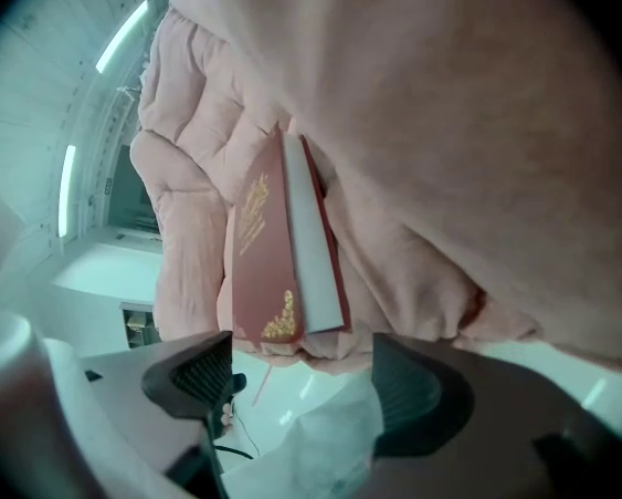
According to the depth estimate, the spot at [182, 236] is thirty-two centimetres from the camera.
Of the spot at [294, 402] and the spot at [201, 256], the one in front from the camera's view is the spot at [201, 256].
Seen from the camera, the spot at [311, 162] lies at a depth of seventeen centimetres.
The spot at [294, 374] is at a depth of seventy-three centimetres.
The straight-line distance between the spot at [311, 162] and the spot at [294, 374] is ninety-three centimetres.
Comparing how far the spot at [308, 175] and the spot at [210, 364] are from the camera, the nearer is the spot at [210, 364].
